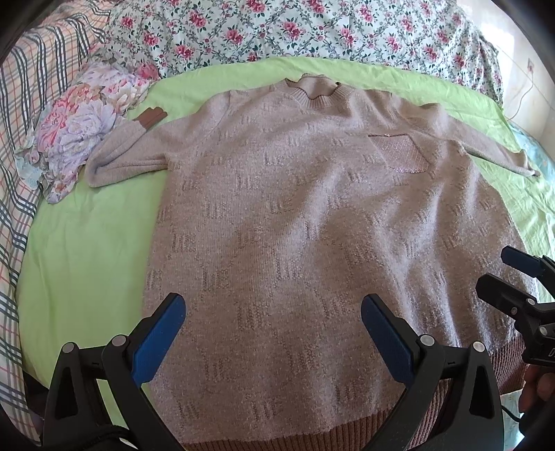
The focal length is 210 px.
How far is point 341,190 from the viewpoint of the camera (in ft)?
0.740

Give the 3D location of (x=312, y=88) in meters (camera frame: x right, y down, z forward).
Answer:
(0.075, -0.272, 0.333)

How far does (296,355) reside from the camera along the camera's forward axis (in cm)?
13.2

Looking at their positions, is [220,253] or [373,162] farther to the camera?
[373,162]

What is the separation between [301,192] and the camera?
0.710 ft

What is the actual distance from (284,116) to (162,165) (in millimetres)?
205

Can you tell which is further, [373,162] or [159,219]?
[373,162]

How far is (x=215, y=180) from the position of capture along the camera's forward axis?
0.232 m

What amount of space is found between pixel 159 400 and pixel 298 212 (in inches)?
8.26

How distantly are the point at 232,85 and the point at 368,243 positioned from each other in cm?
43.1

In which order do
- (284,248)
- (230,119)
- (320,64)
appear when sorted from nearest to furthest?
(284,248)
(230,119)
(320,64)

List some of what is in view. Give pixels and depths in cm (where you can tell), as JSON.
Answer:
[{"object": "lime-green sheet", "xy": [86, 250]}, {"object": "pinkish-beige knitted sweater", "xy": [312, 236], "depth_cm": 18.9}, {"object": "crumpled floral cloth", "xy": [76, 128]}]

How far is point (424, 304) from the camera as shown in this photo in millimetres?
146

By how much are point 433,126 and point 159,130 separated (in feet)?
1.732

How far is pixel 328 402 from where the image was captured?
110mm

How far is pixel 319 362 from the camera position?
12.9cm

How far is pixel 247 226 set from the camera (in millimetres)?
198

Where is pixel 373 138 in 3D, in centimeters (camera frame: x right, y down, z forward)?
(15.6, -14.6, 28.2)
